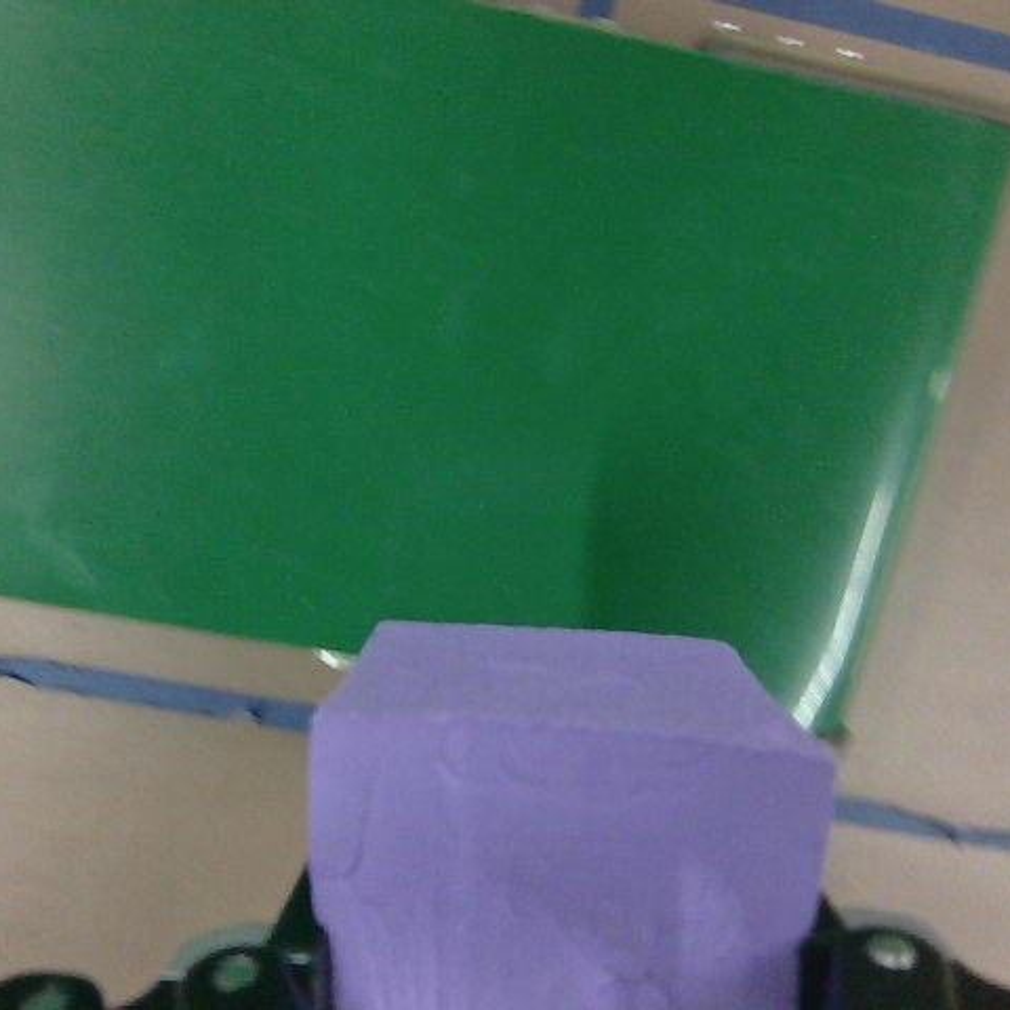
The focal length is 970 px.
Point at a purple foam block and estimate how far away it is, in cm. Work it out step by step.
Position in the image: (569, 819)
Opposite edges: (313, 815), (828, 824)
Apparent span = sqrt((828 - 313)^2 + (824 - 815)^2) = 515 px
Actual span ≈ 6.7 cm
Depth = focal length * actual span / apparent span = 970 * 6.7 / 515 = 12.6 cm
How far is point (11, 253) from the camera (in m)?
0.224
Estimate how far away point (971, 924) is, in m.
0.344
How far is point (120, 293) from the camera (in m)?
0.226
